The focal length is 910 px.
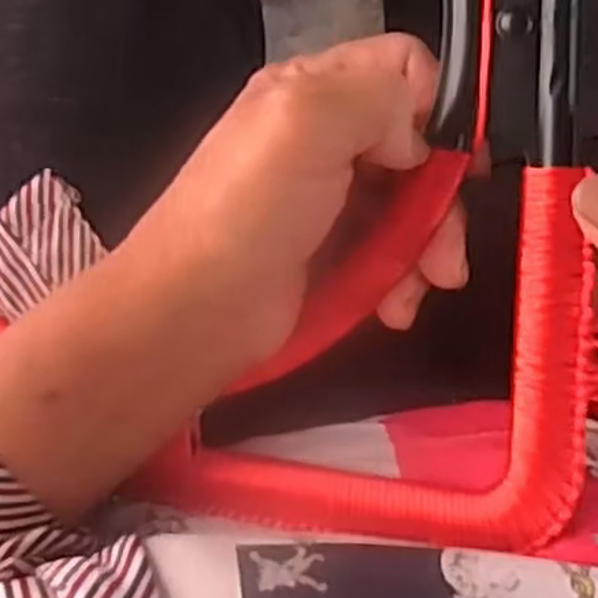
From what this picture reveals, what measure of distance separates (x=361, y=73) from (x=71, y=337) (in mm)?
116

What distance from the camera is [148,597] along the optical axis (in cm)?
24.2

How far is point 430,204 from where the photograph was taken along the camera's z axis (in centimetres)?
29.6

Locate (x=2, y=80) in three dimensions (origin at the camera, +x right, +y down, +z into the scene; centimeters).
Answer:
(-11.4, -8.4, 33.7)

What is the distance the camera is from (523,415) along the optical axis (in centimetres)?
29.1

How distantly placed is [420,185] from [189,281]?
0.275 feet

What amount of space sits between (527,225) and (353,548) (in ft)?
0.36

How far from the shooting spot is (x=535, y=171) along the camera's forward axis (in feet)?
0.94

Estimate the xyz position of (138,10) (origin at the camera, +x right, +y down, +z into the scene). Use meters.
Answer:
(-0.066, -0.119, 0.360)

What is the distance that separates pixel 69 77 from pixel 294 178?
0.13 meters

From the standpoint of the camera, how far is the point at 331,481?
308 mm

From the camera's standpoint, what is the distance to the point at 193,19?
38.0 centimetres

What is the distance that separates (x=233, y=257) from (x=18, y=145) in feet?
0.41

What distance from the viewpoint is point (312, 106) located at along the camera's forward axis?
9.99 inches

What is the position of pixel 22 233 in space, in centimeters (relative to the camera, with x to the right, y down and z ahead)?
(-10.5, -2.6, 34.0)

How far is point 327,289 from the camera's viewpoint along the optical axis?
0.31 m

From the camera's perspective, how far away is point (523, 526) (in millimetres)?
290
